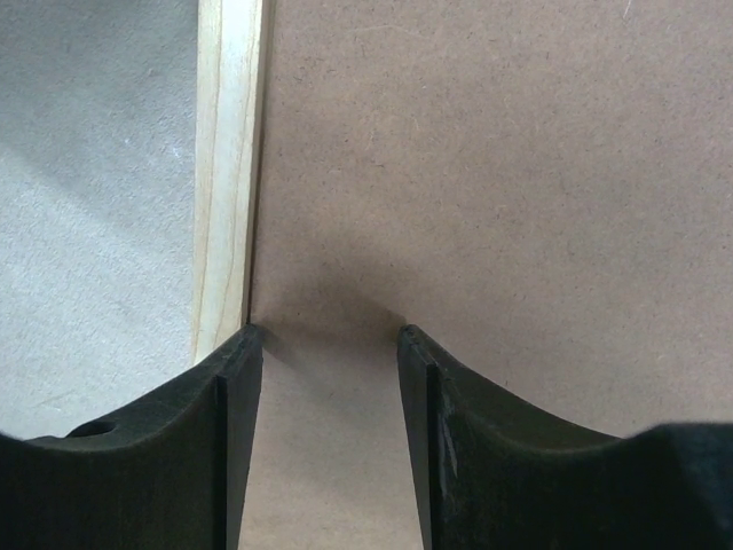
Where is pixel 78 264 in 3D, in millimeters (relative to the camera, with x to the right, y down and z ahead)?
(-94, -4, 156)

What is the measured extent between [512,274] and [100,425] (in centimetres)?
11.3

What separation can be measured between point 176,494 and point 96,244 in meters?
0.11

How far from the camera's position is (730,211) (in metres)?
0.14

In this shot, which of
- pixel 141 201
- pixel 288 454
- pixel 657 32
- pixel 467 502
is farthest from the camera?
pixel 288 454

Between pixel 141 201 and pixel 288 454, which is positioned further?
pixel 288 454

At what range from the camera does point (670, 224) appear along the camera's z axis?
139mm

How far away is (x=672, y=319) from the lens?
150 millimetres

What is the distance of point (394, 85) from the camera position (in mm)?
128

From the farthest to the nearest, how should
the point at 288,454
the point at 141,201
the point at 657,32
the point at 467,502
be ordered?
the point at 288,454, the point at 141,201, the point at 657,32, the point at 467,502

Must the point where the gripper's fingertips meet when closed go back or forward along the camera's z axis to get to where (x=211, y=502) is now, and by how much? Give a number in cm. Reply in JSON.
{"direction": "back", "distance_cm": 6.4}

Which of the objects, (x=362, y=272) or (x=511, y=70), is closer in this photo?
(x=511, y=70)

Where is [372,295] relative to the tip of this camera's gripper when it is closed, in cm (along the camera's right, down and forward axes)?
(1.3, -1.2, 0.1)

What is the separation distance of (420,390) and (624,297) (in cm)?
7.4

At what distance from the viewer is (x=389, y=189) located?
13.8 cm

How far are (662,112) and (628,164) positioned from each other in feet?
0.05

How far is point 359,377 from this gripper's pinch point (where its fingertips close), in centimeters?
2.2

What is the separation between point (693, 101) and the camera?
0.13 metres

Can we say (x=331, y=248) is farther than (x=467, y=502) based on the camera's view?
Yes

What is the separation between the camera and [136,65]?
13.1 centimetres

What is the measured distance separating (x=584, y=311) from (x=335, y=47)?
0.334ft

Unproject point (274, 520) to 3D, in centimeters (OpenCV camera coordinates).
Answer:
(-3.6, 9.5, 18.9)

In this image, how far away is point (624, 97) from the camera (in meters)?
0.13

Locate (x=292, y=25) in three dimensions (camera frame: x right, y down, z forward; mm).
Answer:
(-19, -62, 124)

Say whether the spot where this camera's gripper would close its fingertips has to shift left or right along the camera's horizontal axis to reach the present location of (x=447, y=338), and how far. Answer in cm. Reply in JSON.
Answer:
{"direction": "right", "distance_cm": 3.6}

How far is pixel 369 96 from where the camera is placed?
0.424 feet
